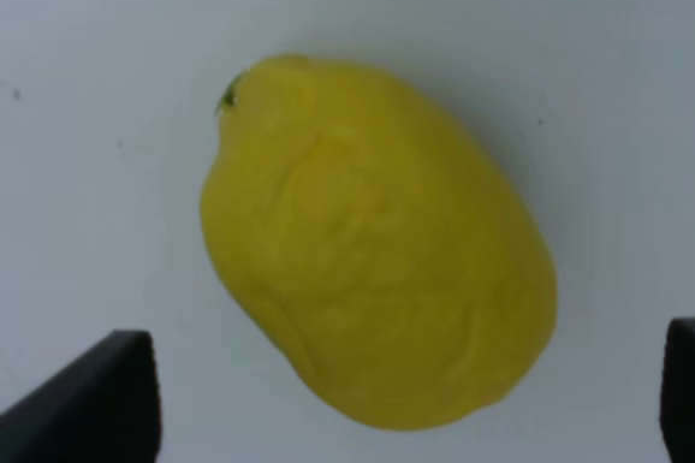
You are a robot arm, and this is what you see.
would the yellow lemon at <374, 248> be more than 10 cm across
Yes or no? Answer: No
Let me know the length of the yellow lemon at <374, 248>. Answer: About 9.4 cm, I think.
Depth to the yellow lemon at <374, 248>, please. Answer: Somewhere near 14.4 cm.
